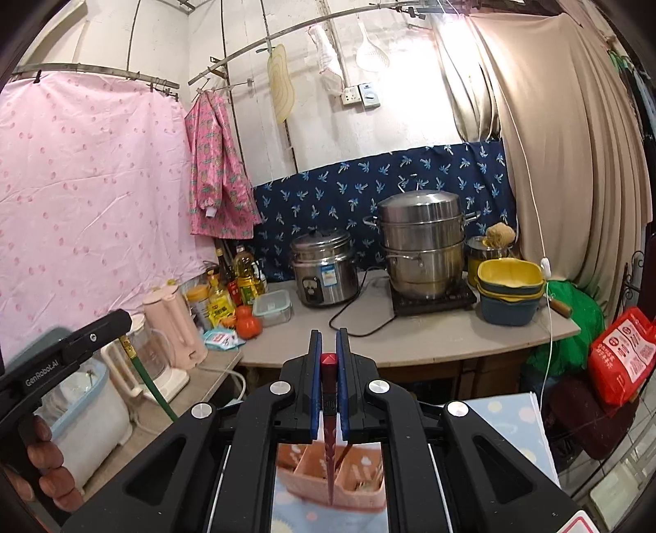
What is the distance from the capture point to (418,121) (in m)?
0.96

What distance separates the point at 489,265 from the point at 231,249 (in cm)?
114.5

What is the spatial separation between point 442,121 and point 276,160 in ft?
2.75

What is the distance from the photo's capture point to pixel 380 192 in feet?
3.35

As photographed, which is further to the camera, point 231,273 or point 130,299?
point 231,273

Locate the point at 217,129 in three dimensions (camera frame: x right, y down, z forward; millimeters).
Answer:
(-508, -664, 933)

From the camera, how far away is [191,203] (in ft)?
3.12

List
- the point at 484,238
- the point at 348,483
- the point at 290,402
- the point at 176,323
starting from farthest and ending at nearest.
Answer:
the point at 484,238, the point at 176,323, the point at 348,483, the point at 290,402

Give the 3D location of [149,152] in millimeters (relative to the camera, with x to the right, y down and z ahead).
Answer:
(-766, -521, 779)

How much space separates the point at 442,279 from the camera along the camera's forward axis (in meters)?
0.74

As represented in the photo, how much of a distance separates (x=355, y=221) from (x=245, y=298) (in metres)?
0.58

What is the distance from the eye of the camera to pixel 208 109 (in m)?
0.91

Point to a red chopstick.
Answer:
[329, 431]

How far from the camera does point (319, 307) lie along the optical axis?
97.9 centimetres

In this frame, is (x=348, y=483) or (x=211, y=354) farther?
(x=211, y=354)

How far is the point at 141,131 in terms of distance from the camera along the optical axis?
71.3 centimetres

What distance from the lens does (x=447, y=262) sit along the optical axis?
0.72 m

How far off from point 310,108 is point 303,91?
10.8 centimetres
